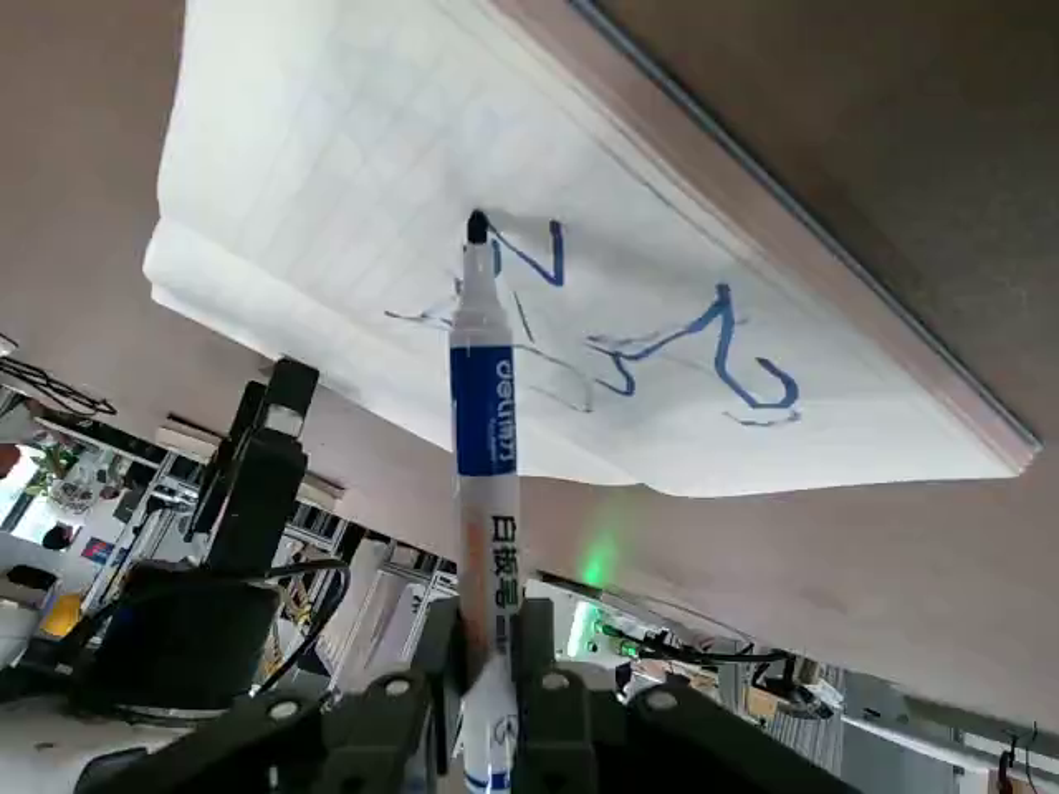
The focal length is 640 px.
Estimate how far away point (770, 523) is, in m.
0.311
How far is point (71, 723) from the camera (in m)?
0.263
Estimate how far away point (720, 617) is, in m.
0.697
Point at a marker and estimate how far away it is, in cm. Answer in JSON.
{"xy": [480, 338], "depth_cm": 13.5}
